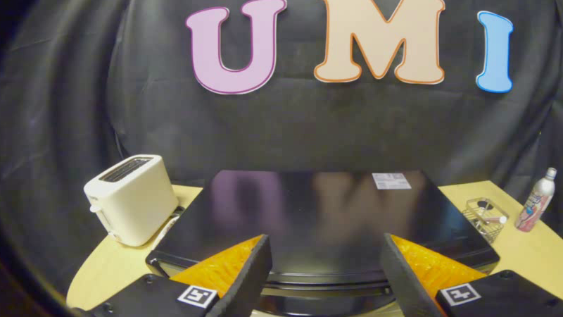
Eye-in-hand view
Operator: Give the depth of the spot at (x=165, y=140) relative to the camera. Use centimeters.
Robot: 69.1 centimeters
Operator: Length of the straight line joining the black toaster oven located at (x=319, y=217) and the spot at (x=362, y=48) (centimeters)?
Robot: 46.5 centimeters
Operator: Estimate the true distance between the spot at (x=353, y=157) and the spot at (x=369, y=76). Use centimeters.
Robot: 25.3 centimeters
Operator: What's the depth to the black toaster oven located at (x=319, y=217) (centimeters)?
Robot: 22.8 centimeters
